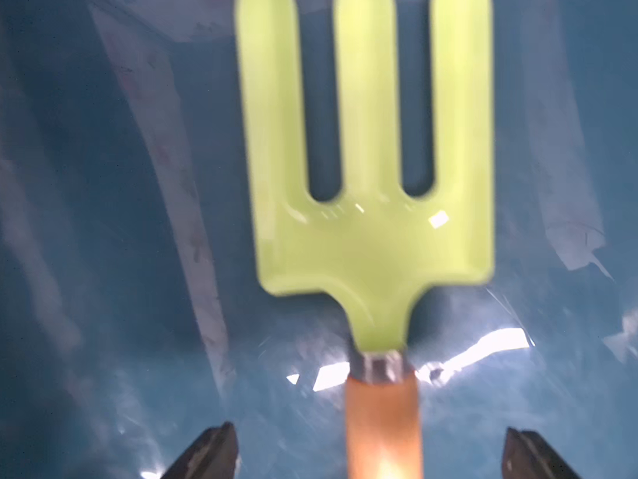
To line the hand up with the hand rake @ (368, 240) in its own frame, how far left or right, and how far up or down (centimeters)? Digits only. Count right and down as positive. (0.1, -3.0)
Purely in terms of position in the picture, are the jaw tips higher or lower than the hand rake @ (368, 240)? lower
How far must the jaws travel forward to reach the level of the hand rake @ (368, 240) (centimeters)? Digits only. 4.0
